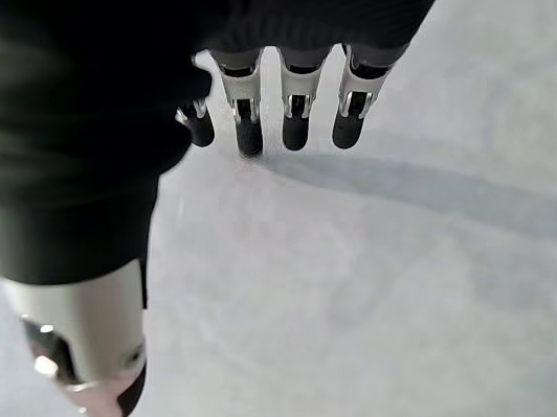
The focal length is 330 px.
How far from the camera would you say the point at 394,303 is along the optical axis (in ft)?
0.810

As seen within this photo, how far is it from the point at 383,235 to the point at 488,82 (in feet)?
0.448

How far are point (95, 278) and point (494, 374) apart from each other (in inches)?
12.29

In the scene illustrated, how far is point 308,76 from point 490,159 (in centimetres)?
18.7

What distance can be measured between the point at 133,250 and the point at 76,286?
1.2 cm

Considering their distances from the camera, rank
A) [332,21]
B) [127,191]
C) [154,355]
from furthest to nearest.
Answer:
1. [154,355]
2. [332,21]
3. [127,191]

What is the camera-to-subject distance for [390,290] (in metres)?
0.246

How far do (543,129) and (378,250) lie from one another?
162 millimetres

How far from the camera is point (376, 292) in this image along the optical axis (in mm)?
244

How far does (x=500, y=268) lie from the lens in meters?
0.262

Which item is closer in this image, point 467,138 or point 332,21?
point 332,21

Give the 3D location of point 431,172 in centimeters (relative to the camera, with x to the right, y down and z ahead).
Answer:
(11.3, -2.6, 25.0)

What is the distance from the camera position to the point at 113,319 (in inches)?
2.87

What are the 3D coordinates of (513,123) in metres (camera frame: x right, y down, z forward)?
(0.177, -0.064, 0.260)

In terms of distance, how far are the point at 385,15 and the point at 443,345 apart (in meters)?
0.249

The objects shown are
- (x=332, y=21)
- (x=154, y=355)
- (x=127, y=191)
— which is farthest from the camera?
(x=154, y=355)

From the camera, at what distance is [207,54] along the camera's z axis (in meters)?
0.211

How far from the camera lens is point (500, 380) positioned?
0.266m

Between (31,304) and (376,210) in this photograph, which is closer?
(31,304)

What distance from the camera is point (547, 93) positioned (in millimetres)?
263

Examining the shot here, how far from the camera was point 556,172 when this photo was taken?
0.879ft

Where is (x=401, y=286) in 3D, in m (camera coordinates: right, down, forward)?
(0.091, 0.058, 0.247)

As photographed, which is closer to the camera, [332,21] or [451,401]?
[332,21]
